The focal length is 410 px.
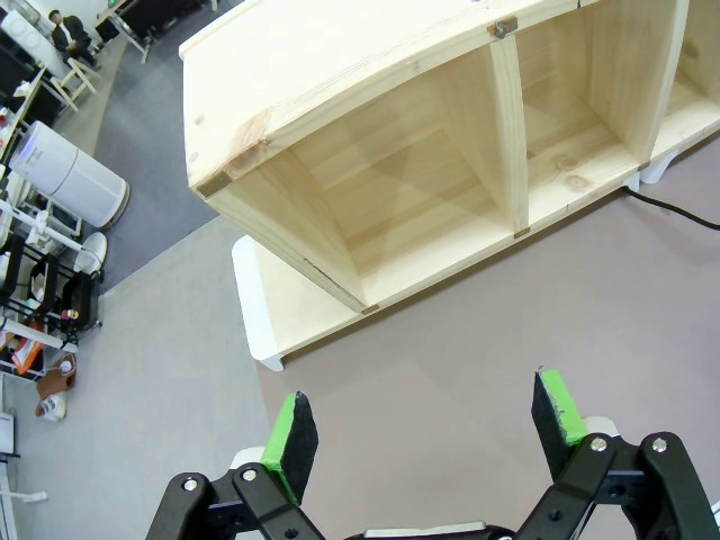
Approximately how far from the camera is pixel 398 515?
415 mm

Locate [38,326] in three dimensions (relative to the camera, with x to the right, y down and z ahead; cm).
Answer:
(-186.9, 29.6, 183.6)

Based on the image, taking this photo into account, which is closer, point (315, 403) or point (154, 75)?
point (315, 403)

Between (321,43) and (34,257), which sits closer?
(321,43)

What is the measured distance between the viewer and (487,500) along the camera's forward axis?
0.39m

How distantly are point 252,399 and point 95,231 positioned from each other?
5.640ft

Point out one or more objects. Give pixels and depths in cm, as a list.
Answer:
- shelf [395,146]: 49.8 cm

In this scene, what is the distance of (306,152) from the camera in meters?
0.46

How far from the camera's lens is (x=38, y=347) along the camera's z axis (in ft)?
6.03

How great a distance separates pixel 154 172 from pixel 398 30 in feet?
7.99

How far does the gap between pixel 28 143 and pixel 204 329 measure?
1.42m

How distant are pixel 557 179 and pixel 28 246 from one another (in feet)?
7.86

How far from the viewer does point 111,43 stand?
4064 mm

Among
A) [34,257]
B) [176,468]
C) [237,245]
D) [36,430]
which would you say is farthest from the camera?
[36,430]

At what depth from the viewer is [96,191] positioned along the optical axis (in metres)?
2.01

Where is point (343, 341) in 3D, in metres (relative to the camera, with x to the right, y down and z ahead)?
(-0.021, 0.085, 0.522)

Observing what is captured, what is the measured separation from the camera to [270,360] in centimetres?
50.5

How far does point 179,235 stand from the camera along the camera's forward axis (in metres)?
1.90
